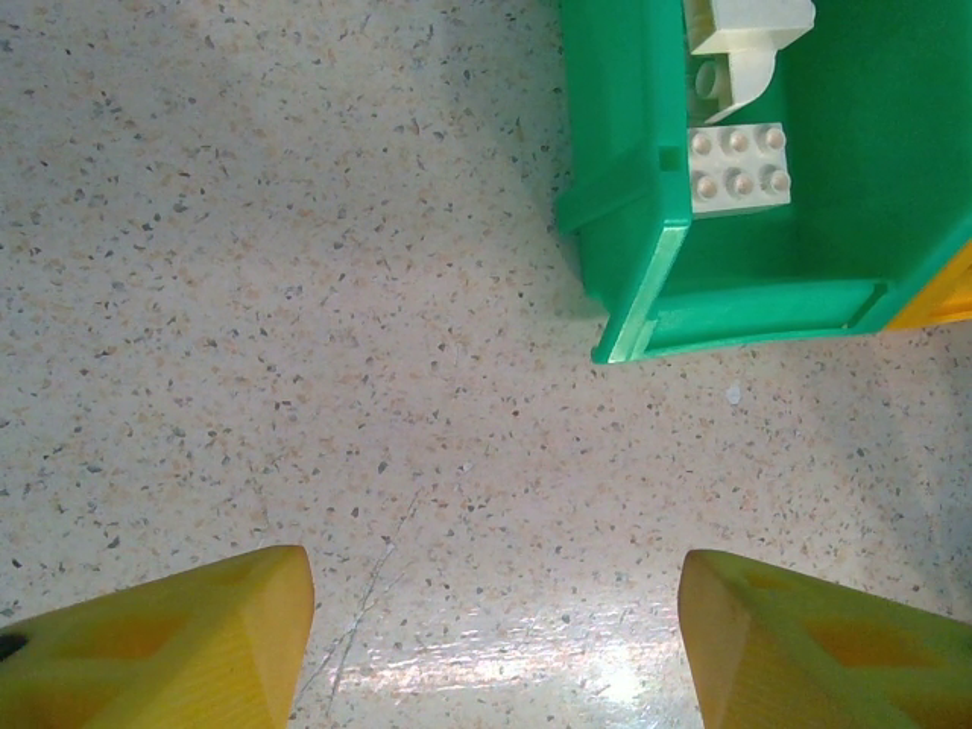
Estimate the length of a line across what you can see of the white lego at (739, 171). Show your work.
Physical span ≈ 3.2 cm
Edge pixels: (735, 127), (743, 212)
Apparent span = sqrt((743 - 735)^2 + (212 - 127)^2) = 85 px
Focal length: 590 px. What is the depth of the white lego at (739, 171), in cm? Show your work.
Distance from the camera = focal length * physical span / apparent span = 590 * 3.2 / 85 = 22.2 cm
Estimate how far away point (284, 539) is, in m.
0.21
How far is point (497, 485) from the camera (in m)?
0.23
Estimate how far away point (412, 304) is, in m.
0.22
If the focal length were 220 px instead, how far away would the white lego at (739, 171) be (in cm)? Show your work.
Distance from the camera = focal length * physical span / apparent span = 220 * 3.2 / 85 = 8.3 cm
